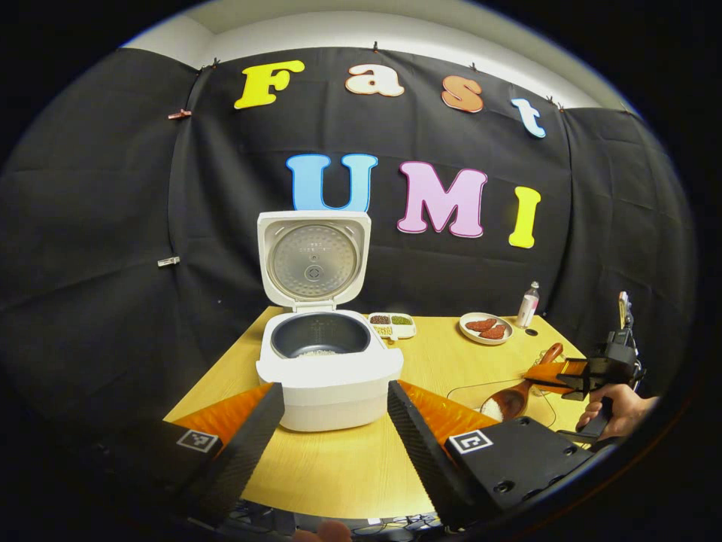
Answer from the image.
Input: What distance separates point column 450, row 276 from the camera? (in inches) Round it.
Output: Close to 36 inches.
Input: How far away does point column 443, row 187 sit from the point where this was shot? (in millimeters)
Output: It's roughly 828 millimeters from the lens.
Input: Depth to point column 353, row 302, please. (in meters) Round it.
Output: I'd say 0.94 meters.
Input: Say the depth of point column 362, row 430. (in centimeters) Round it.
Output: Looks like 36 centimeters.
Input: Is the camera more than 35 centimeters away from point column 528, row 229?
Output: yes
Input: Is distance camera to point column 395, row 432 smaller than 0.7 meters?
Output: yes
